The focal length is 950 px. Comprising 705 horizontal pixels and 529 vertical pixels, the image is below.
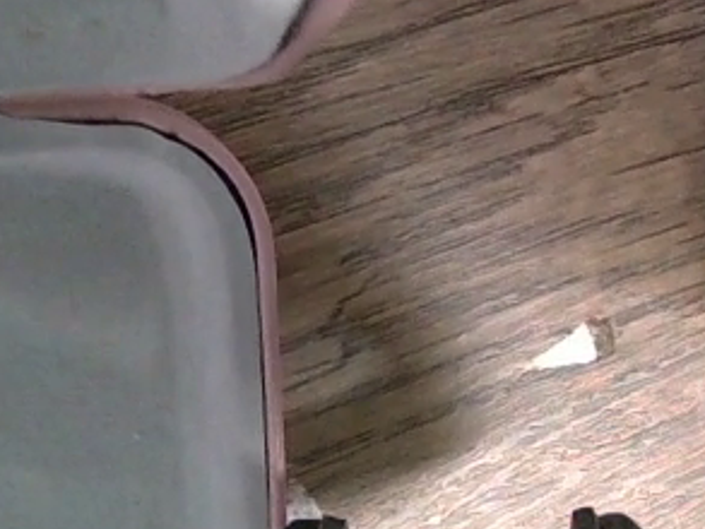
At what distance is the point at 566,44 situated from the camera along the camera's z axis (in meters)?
0.105

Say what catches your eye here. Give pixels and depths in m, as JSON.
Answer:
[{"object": "small white fleck", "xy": [569, 347], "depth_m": 0.113}]

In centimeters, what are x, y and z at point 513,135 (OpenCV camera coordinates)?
(1.9, -1.5, 10.6)

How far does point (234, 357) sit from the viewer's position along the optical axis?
10.6 cm

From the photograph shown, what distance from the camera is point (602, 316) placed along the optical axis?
4.45 inches

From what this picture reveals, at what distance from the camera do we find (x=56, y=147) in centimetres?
9.9

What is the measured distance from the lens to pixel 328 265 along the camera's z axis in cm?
10.6

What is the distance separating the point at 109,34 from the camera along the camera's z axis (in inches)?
4.10

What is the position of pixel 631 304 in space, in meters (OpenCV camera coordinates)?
(0.034, 0.005, 0.113)

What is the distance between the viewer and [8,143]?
0.322 ft

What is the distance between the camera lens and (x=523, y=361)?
0.112 m

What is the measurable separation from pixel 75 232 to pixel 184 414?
0.076 ft

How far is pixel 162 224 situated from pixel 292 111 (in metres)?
0.018

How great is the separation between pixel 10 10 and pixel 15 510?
0.053m
